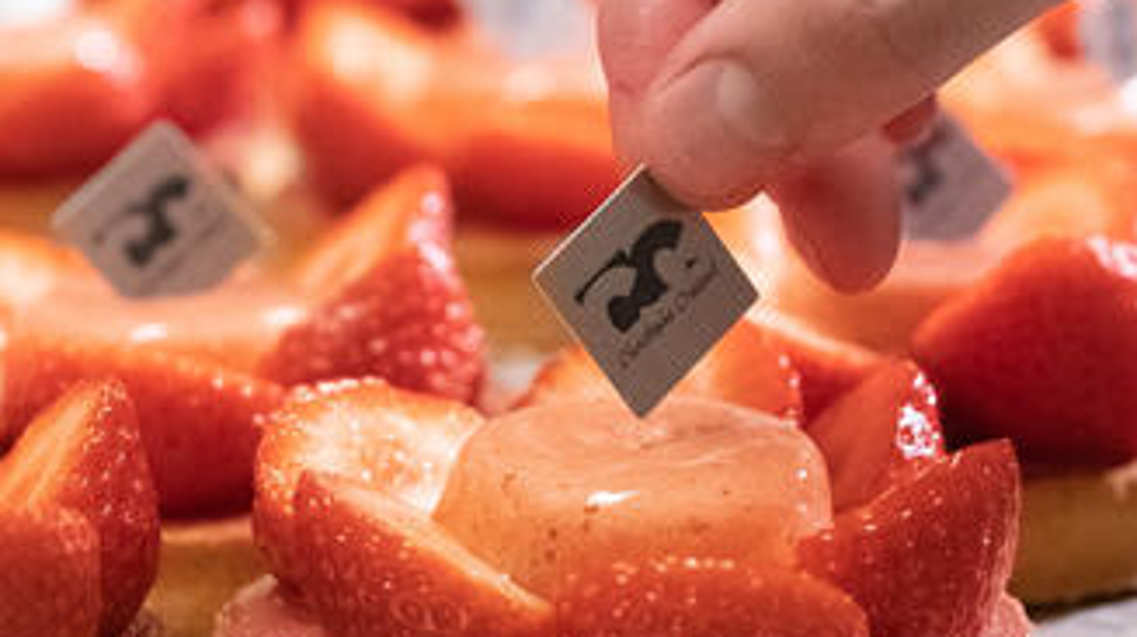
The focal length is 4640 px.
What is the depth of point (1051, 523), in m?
0.53
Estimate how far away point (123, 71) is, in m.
0.66
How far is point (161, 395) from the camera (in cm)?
51.1
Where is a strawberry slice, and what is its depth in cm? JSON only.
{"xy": [443, 116], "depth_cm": 64.4}
